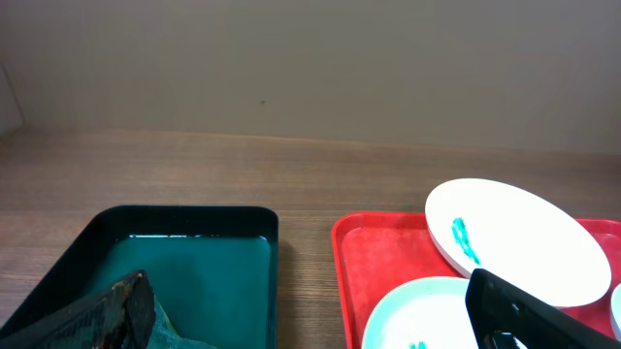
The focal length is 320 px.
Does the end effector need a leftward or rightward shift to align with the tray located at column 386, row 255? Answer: right
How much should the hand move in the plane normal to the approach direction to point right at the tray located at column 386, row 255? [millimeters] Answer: 84 millimeters right, then 159 millimeters down
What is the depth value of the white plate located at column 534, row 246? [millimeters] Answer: around 366 millimeters
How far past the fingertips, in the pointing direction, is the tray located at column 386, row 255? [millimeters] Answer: around 202 millimeters
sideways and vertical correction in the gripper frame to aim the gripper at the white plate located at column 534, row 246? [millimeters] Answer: 262 millimeters right, then 164 millimeters down
